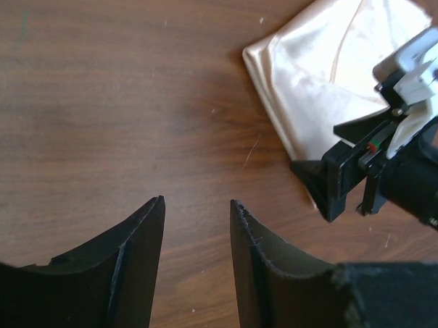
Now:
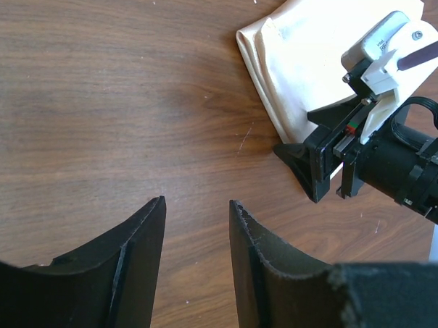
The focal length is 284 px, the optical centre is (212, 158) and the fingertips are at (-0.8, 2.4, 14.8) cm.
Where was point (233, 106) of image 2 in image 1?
[240, 120]
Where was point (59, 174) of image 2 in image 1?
[73, 182]
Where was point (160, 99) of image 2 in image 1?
[170, 113]
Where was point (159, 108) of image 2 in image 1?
[169, 121]
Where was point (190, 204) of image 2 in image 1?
[197, 214]
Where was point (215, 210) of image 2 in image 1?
[222, 220]
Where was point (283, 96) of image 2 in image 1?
[290, 111]
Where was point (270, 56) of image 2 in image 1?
[276, 72]
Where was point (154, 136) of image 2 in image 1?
[163, 148]
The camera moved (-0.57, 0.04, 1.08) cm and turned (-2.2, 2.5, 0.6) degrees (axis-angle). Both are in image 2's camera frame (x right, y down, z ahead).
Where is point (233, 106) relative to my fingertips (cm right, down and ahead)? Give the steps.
Match in image 1: (240, 120)
Lens distortion: small
With the camera's turn undone = (240, 120) rotated by (2.2, -2.5, -0.6) degrees = (227, 109)
Shift in x = 227 − 233 = -6 px, too small to triangulate
Estimated depth ≈ 30.2 cm
Right of the camera = (x − centre x) × depth ÷ focal length = (233 − 212) × 30.2 ÷ 284 = 2.2 cm
Down from the camera = (y − centre y) × depth ÷ focal length = (106 − 158) × 30.2 ÷ 284 = -5.5 cm
From the fingertips = (right, down, depth) − fingertips = (2.2, -5.5, 30.2) − (-0.8, 2.4, 14.8) = (3.0, -7.9, 15.4) cm
Would closing now pinch that exact spot? no
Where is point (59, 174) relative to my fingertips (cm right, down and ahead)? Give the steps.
Match in image 1: (73, 182)
Lens distortion: small
With the camera's turn undone = (73, 182) rotated by (2.2, -2.5, -0.6) degrees = (58, 173)
Shift in x = 58 − 59 = -1 px, too small to triangulate
Estimated depth ≈ 23.0 cm
Right of the camera = (x − centre x) × depth ÷ focal length = (59 − 212) × 23.0 ÷ 284 = -12.4 cm
Down from the camera = (y − centre y) × depth ÷ focal length = (174 − 158) × 23.0 ÷ 284 = 1.3 cm
From the fingertips = (right, down, depth) − fingertips = (-12.4, 1.3, 23.0) − (-0.8, 2.4, 14.8) = (-11.6, -1.1, 8.2) cm
Would closing now pinch that exact spot? no
